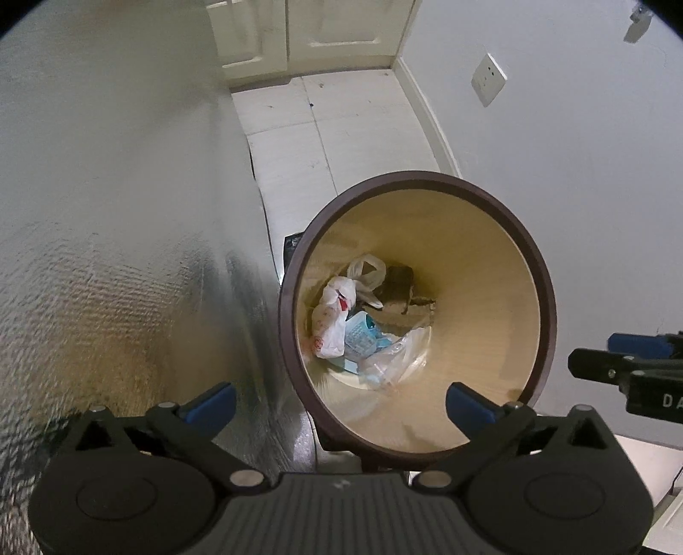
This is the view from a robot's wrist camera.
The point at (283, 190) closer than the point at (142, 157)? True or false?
False.
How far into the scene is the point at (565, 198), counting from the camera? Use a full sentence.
Along the camera's viewing axis, the point at (565, 198) is 0.437 m out.
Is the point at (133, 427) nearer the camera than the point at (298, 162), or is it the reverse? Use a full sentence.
In the depth comparison of the point at (133, 427) and the point at (298, 162), the closer one is the point at (133, 427).
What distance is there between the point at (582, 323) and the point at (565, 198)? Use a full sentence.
Between the point at (582, 323) and the point at (565, 198), the distance is 0.233 m.
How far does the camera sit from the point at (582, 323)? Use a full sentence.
In this image, the depth of the point at (582, 323) is roughly 0.474 m.
